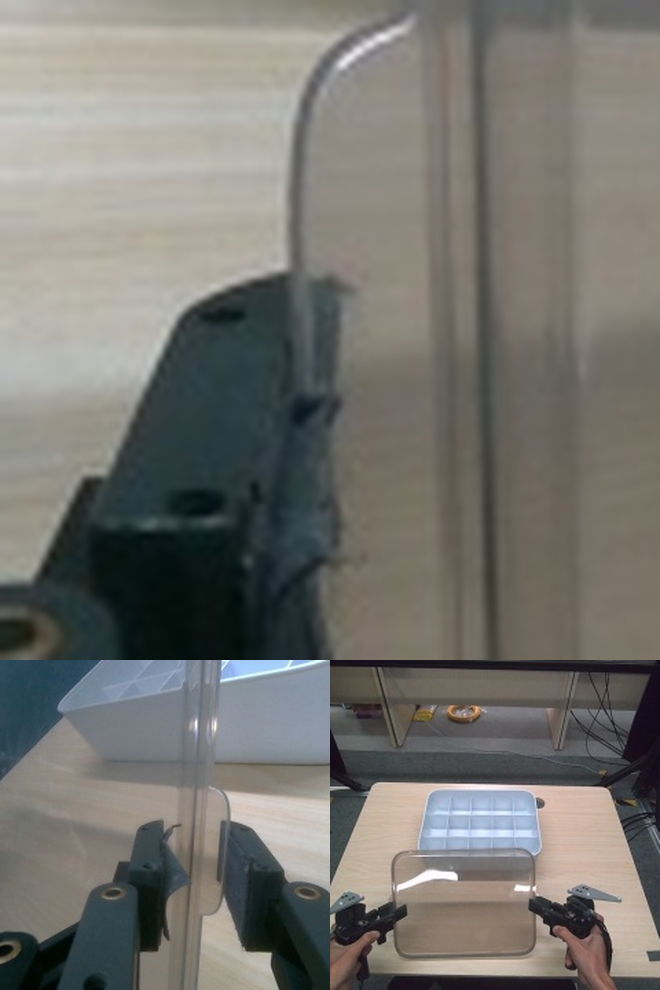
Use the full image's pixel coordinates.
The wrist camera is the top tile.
Q: What's the depth to the surface at (84,438)?
A: around 178mm
Q: From this vantage point, how far off is the surface at (378,513)?
A: around 95mm
Q: I'd like to know which is nearer the camera: the surface at (139,24) or the surface at (295,520).
A: the surface at (295,520)
Q: What distance is the surface at (166,499) from the camera at?
A: around 76mm
Q: quick check: the surface at (119,166) or the surface at (84,547) closer to cam?
A: the surface at (84,547)
Q: Quick check: how far is the surface at (166,499) from the surface at (139,24)?
A: around 154mm
Q: What is the distance between the surface at (378,513) and the surface at (119,166), measured point to point?
A: around 117mm
